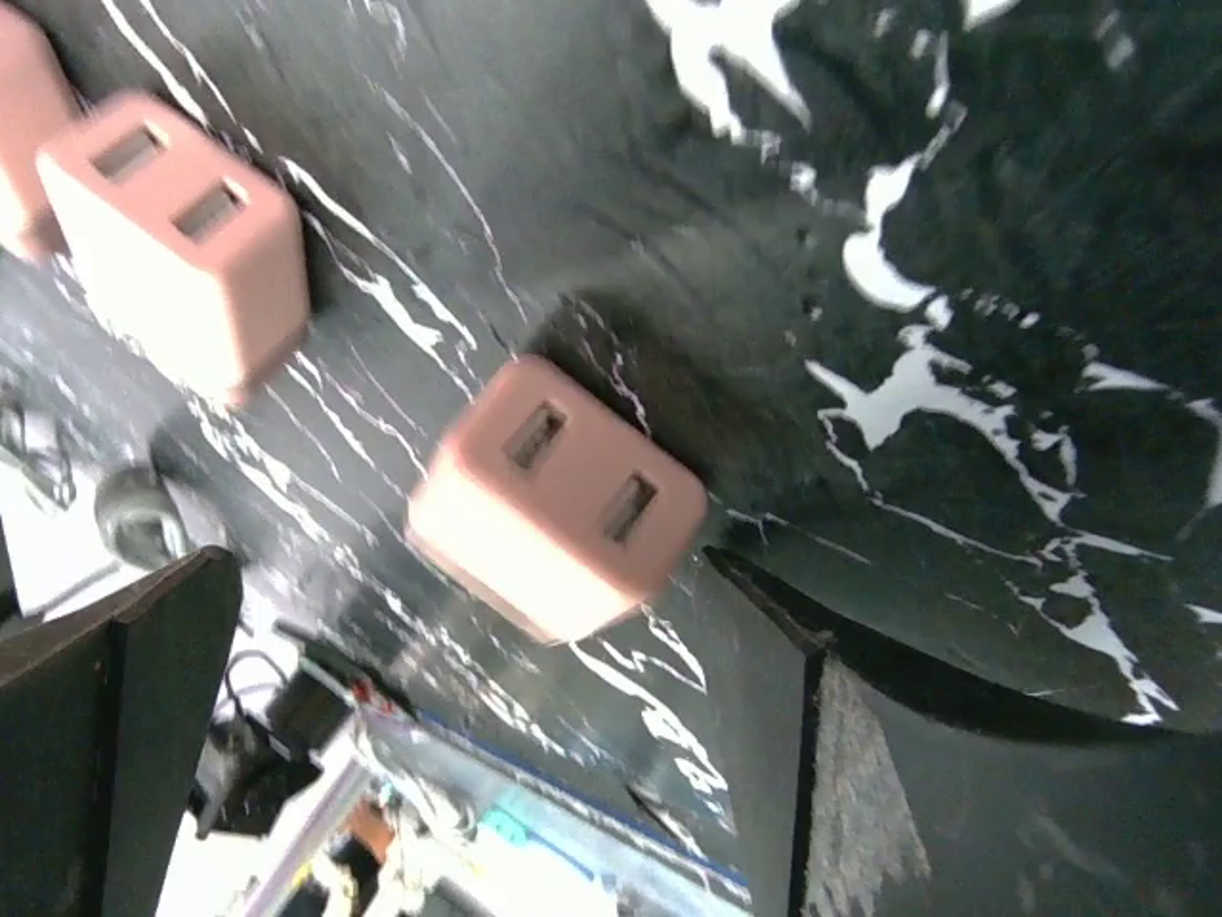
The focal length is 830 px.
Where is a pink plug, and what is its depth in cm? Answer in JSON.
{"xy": [558, 497], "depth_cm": 12.5}
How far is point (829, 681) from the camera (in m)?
0.088
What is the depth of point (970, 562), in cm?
11.0
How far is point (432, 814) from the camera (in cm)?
93.8
